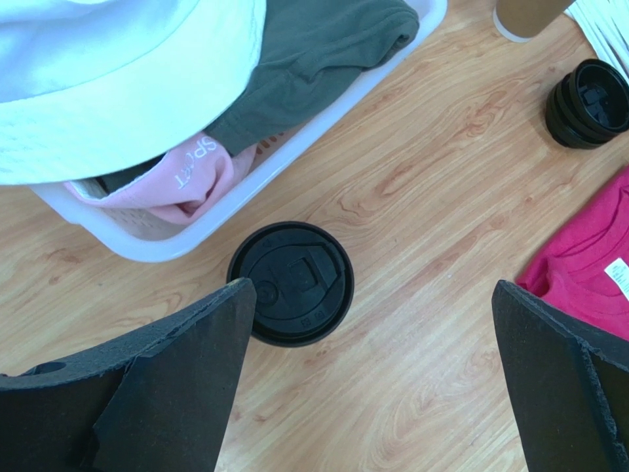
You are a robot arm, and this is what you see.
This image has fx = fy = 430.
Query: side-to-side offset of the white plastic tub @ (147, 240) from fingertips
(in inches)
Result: left by 5.8 in
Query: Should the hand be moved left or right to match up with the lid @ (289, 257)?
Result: left
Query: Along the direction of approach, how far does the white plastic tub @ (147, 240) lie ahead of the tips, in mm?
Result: 92 mm
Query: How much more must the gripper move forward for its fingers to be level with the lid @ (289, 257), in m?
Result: 0.096 m
